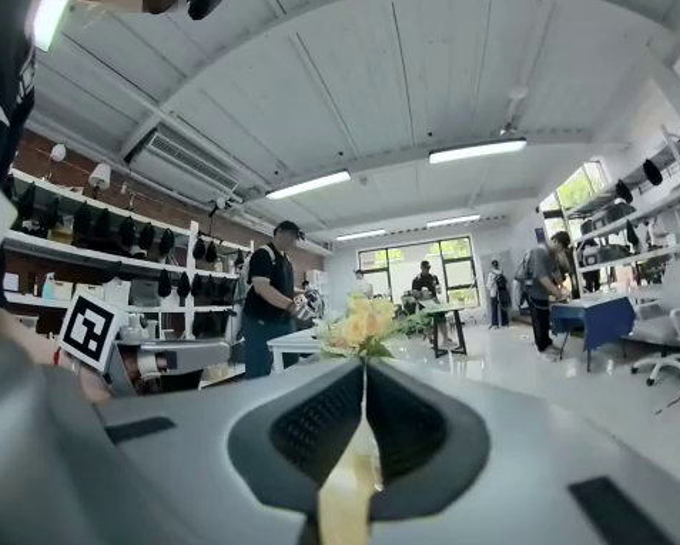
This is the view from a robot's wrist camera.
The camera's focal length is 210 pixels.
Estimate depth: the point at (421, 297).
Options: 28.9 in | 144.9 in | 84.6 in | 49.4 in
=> 144.9 in
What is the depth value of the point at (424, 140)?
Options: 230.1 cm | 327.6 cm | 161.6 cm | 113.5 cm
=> 230.1 cm
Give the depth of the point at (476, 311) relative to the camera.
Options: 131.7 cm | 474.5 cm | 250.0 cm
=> 474.5 cm
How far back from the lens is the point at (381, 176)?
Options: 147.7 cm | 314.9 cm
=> 314.9 cm
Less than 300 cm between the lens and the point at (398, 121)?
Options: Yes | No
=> Yes
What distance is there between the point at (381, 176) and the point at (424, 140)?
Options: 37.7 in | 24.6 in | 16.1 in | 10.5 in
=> 37.7 in
